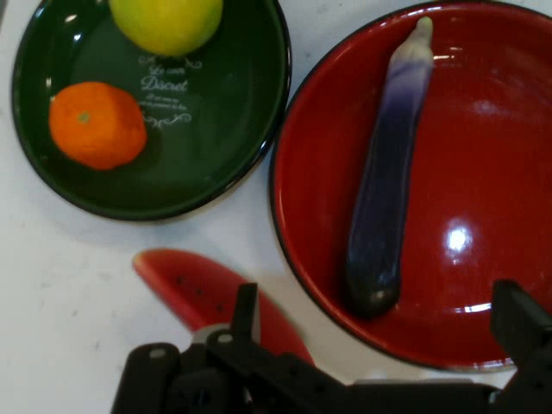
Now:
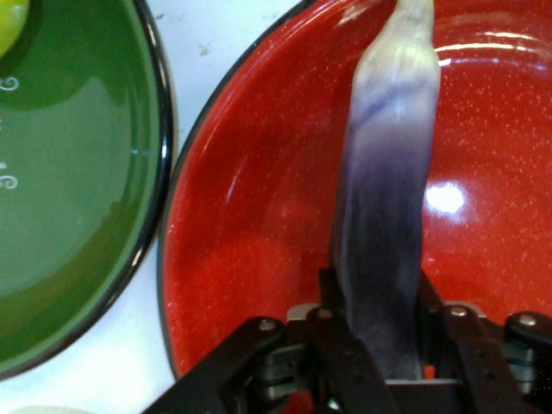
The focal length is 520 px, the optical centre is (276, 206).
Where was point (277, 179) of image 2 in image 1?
[343, 120]
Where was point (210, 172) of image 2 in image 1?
[308, 104]
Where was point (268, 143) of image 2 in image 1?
[341, 97]
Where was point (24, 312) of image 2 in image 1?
[187, 187]
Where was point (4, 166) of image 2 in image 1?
[185, 108]
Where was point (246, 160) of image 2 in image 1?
[327, 105]
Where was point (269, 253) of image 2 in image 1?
[334, 161]
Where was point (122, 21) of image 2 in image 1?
[271, 26]
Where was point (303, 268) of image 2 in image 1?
[353, 171]
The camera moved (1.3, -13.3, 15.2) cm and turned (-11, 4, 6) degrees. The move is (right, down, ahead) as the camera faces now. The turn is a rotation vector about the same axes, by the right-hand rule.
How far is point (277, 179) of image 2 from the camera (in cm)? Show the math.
Same point in image 1: (343, 120)
Lens distortion: small
Corrected for the turn = (343, 120) rotated by (11, -4, -6) degrees = (294, 9)
Shift in y = 9 - 179 = -170 px
Pixels from centre = 9 - 206 = -197 px
Depth = (focal length * move down - pixels from centre * move ahead) / shift = (520 * (-13.3) - (-197) * 15.2) / (-170) = (-6916 - (-2994.4)) / (-170) = -3921.6 / (-170) = 23.1 cm
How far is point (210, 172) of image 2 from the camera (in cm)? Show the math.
Same point in image 1: (308, 104)
Lens distortion: small
Corrected for the turn = (308, 104) rotated by (11, -4, -6) degrees = (256, -6)
Shift in y = -6 - 172 = -178 px
Pixels from centre = -6 - 206 = -212 px
Depth = (focal length * move down - pixels from centre * move ahead) / shift = (520 * (-13.3) - (-212) * 15.2) / (-178) = (-6916 - (-3222.4)) / (-178) = -3693.6 / (-178) = 20.8 cm
